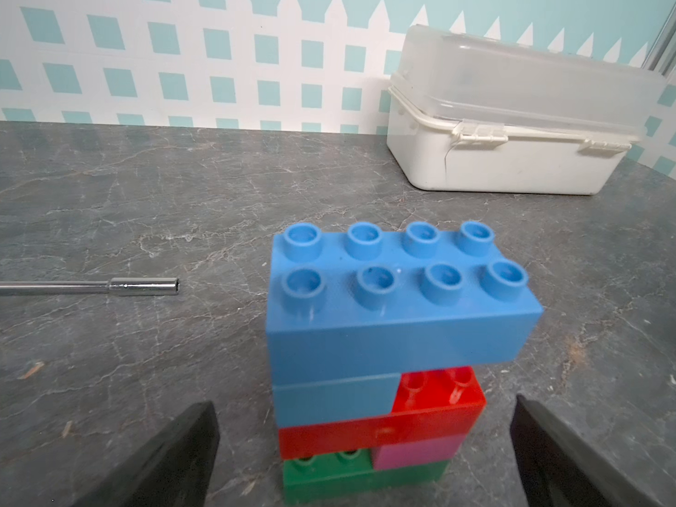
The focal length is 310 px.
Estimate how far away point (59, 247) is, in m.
0.206
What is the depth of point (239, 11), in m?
0.379
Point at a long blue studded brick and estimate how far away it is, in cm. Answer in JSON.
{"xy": [340, 331], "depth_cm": 6.4}
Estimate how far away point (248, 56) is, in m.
0.407
